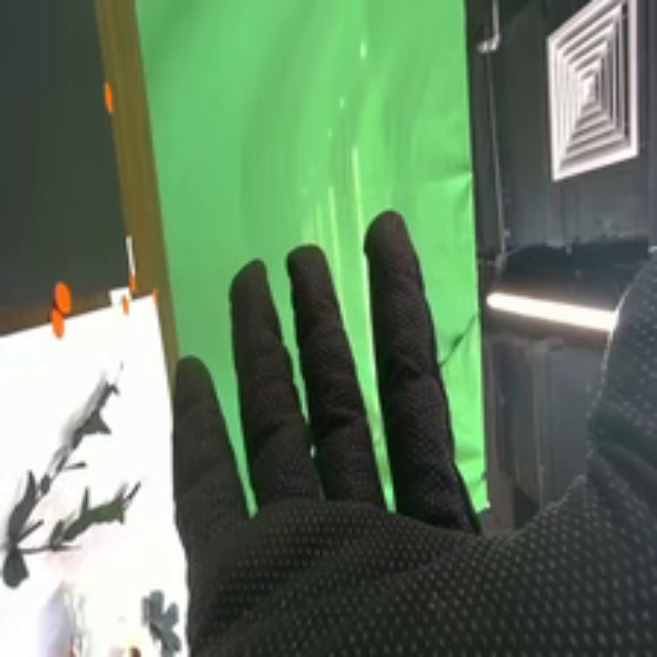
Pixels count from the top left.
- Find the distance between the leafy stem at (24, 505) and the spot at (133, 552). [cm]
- Looks like 11.3 cm.
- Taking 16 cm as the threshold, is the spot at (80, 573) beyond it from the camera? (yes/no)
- Yes.
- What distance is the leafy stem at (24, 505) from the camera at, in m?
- Roughly 0.195 m from the viewpoint.
